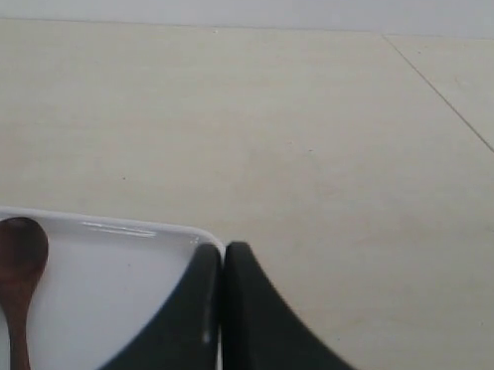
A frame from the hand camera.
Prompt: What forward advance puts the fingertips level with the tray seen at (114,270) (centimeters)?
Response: 17.8cm

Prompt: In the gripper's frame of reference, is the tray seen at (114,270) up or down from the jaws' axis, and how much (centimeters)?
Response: Down: 11.9cm

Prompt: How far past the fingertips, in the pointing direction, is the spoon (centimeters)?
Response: 17.3cm

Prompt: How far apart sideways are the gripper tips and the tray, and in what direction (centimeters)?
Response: Left: 7.1cm

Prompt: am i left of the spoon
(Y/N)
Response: N

